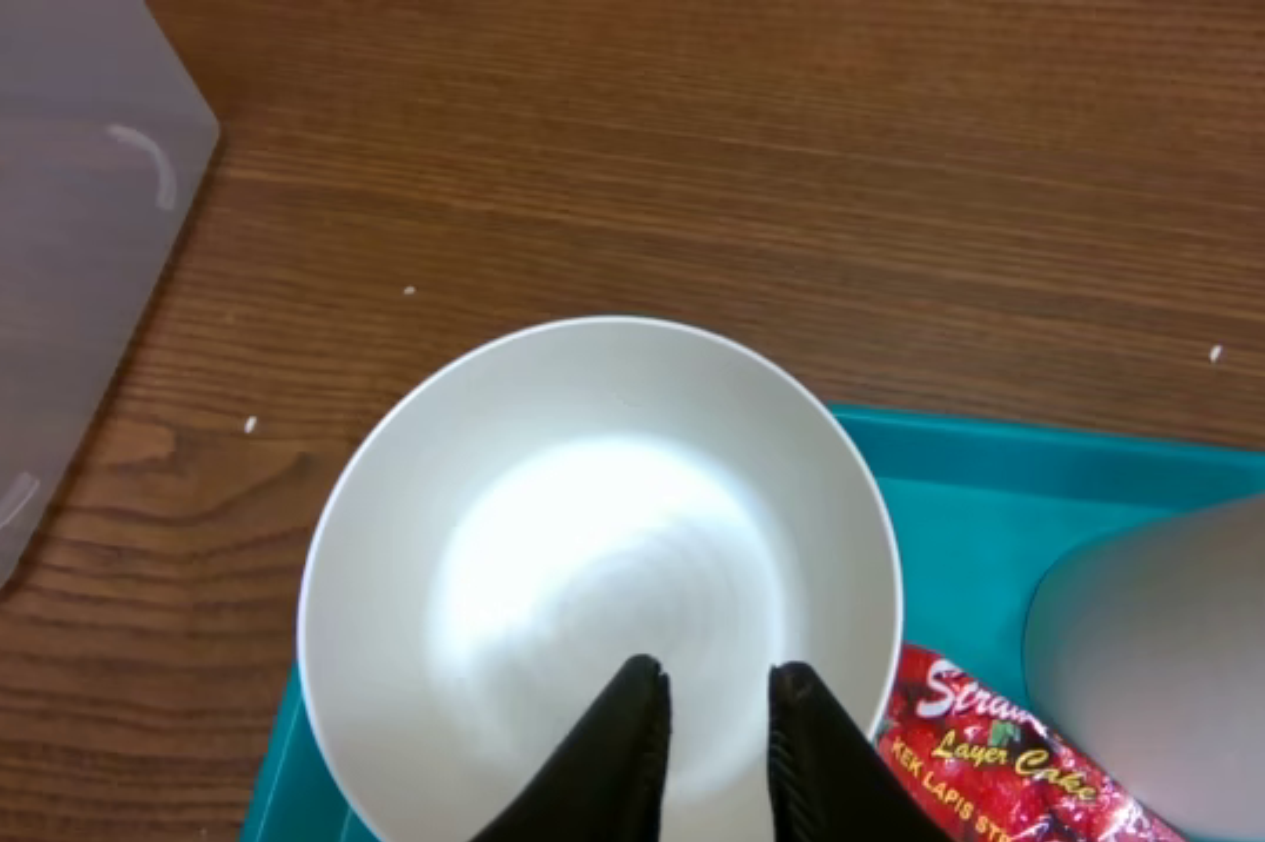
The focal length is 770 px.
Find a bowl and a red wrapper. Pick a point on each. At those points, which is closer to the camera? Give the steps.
Bowl: pixel (607, 502), depth ≈ 20.2 cm
Red wrapper: pixel (993, 774), depth ≈ 17.1 cm
Compare the depths: 17.1 < 20.2
Closer: red wrapper
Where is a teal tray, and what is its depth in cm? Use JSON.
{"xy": [1005, 492], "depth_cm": 21.4}
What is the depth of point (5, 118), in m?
0.165
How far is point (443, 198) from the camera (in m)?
0.252
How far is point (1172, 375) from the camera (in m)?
0.237
